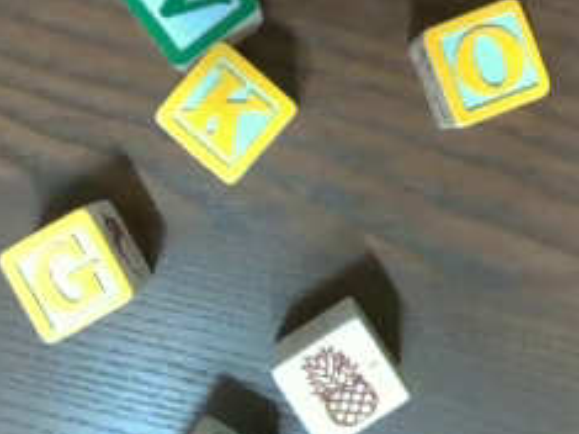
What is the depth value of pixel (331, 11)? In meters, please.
0.252
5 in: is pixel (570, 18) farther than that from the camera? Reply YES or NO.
YES.
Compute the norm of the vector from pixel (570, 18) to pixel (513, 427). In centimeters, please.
13.3
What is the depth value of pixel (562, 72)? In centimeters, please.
25.3
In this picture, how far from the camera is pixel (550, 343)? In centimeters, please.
26.2
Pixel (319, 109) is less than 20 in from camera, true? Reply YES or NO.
YES.
